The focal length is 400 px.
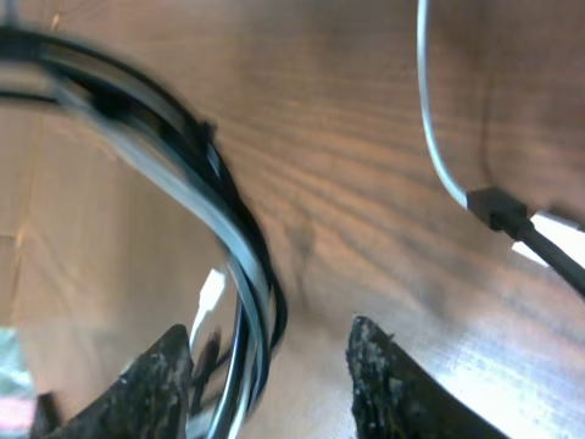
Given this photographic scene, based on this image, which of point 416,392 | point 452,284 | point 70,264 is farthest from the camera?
point 70,264

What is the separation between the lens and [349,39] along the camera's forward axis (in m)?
0.23

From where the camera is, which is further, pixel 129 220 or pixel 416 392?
pixel 129 220

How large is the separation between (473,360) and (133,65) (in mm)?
456

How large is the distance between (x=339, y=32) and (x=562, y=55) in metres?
0.12

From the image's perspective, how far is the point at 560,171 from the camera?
15.8 cm

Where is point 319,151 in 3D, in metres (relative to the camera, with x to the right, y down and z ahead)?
(0.016, -0.041, 0.241)

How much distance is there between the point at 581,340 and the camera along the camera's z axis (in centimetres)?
14.9

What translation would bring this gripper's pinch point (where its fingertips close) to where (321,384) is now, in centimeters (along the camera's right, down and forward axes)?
(2.4, 5.9, 13.2)

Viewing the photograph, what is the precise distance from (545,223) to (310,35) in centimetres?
17.6

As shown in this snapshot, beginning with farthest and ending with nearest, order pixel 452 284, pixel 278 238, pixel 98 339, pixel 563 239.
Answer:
pixel 98 339 → pixel 278 238 → pixel 452 284 → pixel 563 239

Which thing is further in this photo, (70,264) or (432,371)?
(70,264)

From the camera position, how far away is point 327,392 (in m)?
0.22

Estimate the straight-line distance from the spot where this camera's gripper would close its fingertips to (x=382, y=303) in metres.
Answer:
0.12

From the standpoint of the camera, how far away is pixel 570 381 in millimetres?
150

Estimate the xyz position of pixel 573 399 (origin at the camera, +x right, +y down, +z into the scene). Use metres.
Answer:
(0.100, 0.064, 0.149)

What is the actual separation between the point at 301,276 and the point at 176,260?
0.498 feet

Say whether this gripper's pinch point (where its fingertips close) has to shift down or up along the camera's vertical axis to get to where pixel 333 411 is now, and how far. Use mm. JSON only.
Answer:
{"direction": "down", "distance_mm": 71}

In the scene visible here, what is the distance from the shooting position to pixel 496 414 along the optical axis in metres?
0.17

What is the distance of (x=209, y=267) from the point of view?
0.31m

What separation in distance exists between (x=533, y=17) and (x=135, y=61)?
0.41 m

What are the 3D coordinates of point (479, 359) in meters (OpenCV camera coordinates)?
(0.078, 0.058, 0.172)

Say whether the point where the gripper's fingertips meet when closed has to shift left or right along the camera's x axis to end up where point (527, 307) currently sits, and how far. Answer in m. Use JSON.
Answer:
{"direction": "right", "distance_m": 0.099}

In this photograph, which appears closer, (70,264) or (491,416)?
(491,416)

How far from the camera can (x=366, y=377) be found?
0.258ft

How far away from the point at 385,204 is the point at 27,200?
85.4cm

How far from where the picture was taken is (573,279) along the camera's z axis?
15.2cm
